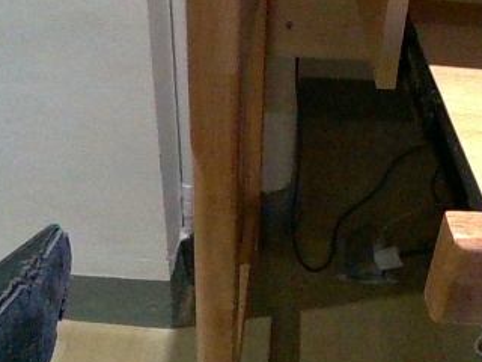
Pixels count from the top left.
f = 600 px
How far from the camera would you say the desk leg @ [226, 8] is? 393 mm
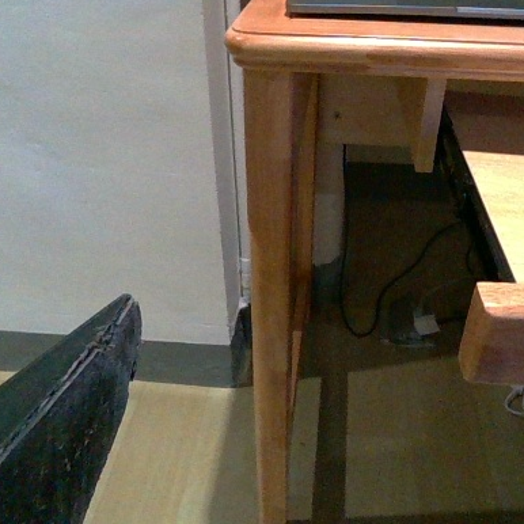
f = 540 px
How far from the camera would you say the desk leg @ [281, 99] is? 393 mm
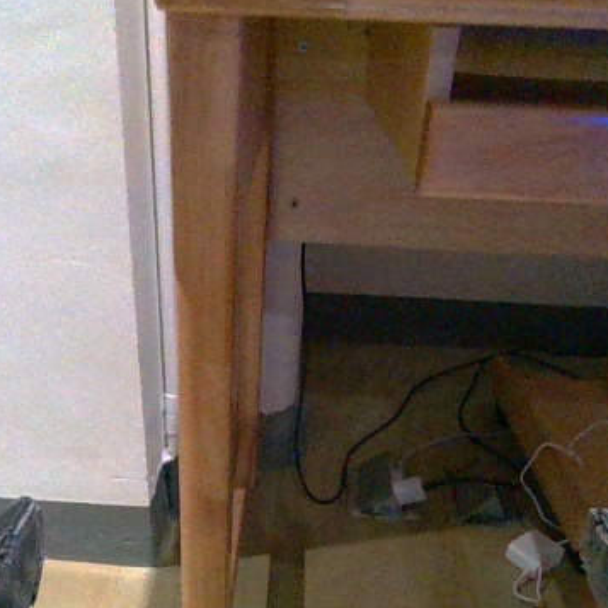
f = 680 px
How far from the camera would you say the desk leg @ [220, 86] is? 352 mm
